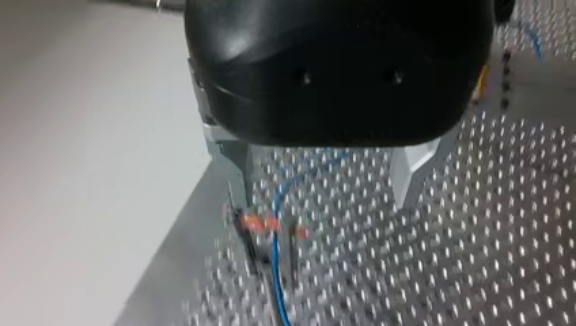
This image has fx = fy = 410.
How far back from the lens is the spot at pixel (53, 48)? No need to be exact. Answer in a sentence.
The spot at pixel (53, 48) has a depth from the camera of 62 centimetres.
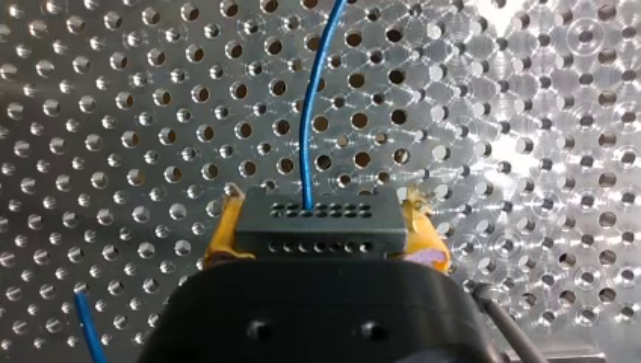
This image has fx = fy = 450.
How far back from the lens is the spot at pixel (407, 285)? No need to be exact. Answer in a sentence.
The spot at pixel (407, 285) has a depth from the camera of 8 centimetres.
